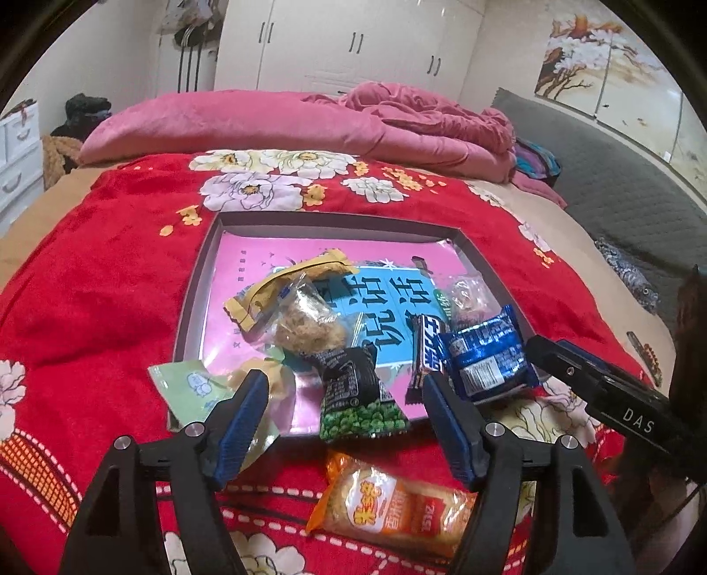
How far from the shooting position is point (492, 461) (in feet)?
0.199

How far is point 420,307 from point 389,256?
3.09 inches

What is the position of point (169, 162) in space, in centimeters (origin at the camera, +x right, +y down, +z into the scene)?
(-33.1, -26.1, 37.6)

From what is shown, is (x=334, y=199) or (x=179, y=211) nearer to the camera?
(x=179, y=211)

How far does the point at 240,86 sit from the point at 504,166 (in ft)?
7.336

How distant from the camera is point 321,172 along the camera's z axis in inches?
16.74

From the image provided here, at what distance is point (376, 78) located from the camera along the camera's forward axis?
189.8 centimetres

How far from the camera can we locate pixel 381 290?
26.3 centimetres

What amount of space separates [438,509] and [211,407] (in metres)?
0.139

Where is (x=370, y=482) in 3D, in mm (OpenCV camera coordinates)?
(12, 96, 124)

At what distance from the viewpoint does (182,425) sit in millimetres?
105

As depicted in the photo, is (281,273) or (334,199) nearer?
(281,273)

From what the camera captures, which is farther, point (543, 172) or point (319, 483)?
point (543, 172)

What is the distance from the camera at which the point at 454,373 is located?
0.185m

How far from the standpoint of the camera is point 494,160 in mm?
792

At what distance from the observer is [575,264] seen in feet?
1.641

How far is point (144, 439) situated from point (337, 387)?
0.426ft

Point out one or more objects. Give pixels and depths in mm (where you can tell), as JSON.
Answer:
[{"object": "orange snack pack", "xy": [393, 508], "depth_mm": 114}, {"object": "tray", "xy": [194, 305], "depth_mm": 186}, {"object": "blue foil pack", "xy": [486, 359], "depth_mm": 178}, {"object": "small clear bag", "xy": [468, 292]}, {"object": "yellow wrapper", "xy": [278, 284], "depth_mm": 203}, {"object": "pale green packet", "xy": [189, 389], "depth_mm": 129}]
